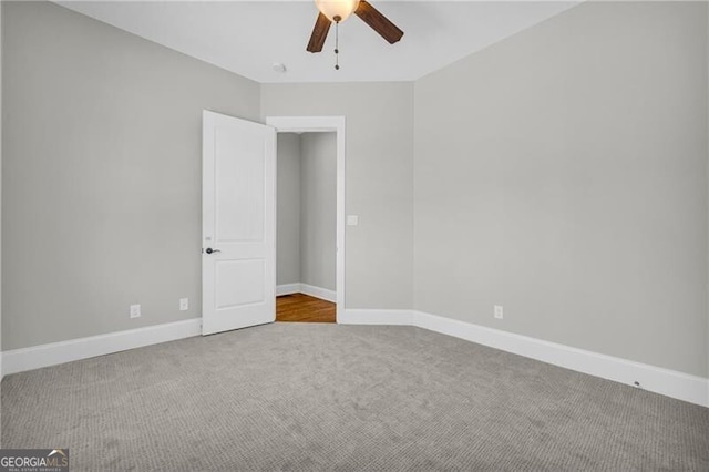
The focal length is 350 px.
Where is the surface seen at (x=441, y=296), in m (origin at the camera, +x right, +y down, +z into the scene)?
(0.96, 0.67, 3.91)

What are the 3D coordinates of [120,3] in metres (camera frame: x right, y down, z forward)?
(-1.89, -1.87, 2.85)

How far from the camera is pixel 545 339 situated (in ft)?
10.0

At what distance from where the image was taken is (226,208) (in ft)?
12.5

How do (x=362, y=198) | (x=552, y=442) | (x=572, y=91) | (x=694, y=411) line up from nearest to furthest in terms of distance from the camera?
(x=552, y=442), (x=694, y=411), (x=572, y=91), (x=362, y=198)

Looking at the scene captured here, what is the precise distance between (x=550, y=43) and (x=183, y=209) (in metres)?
3.74

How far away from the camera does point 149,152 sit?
338 centimetres

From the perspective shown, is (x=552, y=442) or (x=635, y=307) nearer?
(x=552, y=442)

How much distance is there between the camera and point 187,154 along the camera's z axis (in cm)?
365

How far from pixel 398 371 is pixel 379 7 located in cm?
289

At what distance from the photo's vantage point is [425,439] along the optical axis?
74.0 inches

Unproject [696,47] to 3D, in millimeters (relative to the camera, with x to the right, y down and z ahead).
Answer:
(2231, -1233, 2305)

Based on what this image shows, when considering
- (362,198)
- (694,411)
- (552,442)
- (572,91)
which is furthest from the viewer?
(362,198)

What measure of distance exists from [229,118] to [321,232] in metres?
2.59

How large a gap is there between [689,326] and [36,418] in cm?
410

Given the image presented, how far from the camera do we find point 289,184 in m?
6.24

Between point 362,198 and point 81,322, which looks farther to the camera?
point 362,198

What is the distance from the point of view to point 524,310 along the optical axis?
3.20 m

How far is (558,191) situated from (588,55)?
3.48ft

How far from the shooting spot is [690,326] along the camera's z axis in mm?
2342

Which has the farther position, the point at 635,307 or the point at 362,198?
the point at 362,198

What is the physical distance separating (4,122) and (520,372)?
14.2ft

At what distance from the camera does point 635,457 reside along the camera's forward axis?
5.74ft
